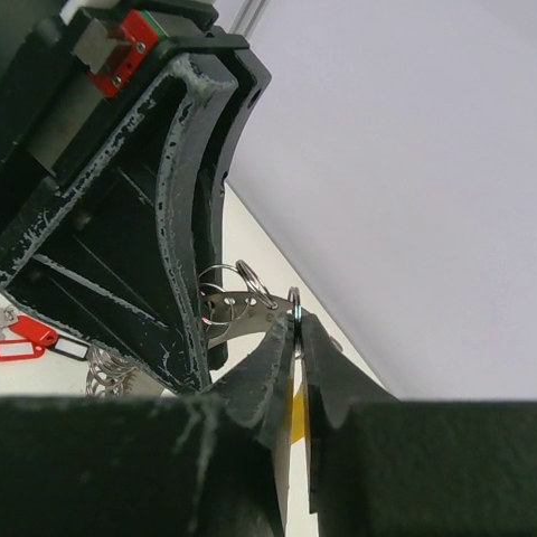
Depth-wise, along the approach, the bare silver key at <1, 318> lies in front of the fingers by 15.8 cm.
Straight-line range from the fingertips to the red tag at <30, 329>: 40.5 cm.
The lateral shift required before the jaws line up with the bare silver key at <1, 318> is 30.2 cm left.
